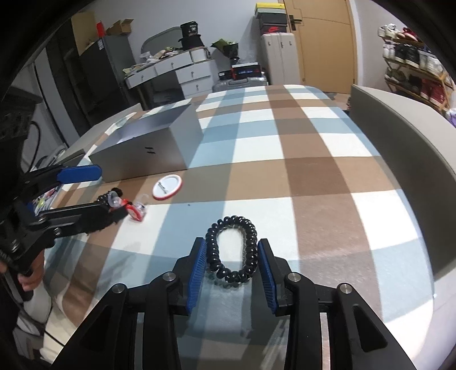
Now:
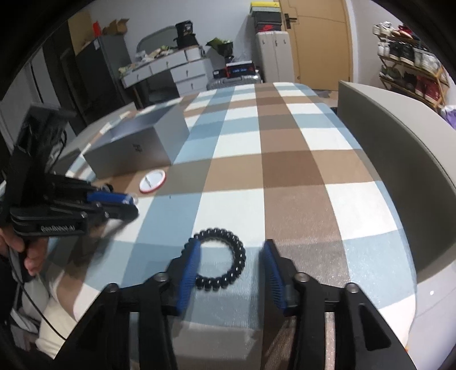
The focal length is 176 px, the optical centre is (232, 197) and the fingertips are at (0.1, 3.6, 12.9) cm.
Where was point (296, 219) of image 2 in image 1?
[327, 229]
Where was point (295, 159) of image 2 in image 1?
[319, 166]
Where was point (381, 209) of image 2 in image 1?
[403, 217]
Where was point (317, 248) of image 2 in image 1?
[349, 259]
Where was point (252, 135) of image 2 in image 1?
[271, 139]
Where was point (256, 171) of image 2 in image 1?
[281, 178]
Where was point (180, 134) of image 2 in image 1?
[195, 136]
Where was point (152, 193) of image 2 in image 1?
[167, 200]
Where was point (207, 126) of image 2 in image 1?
[221, 129]
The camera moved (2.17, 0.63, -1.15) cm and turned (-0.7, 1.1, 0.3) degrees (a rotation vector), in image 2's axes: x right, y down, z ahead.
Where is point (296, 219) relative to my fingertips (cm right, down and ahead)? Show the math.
Match in image 1: (327, 229)
Lens distortion: too large to triangulate
Estimated depth ≈ 14.1 cm
Right of the camera ≈ 5.4 cm
Down from the camera ≈ 1.8 cm
Offset = (right, down, depth) - fingertips = (5.4, 1.8, 14.1) - (0.1, 3.6, 12.9) = (5.3, -1.8, 1.2) cm
If I closed now, would that point be between the fingertips? no
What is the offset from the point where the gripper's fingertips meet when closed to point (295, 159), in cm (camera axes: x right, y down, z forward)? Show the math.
Match in image 1: (319, 166)
Lens distortion: too large to triangulate
Estimated depth ≈ 19.4 cm
Right of the camera ≈ 7.4 cm
Down from the camera ≈ -4.5 cm
Offset = (right, down, depth) - fingertips = (7.4, -4.5, 19.4) - (0.1, 3.6, 12.9) = (7.3, -8.1, 6.5) cm
If I closed now, would that point be between the fingertips? no
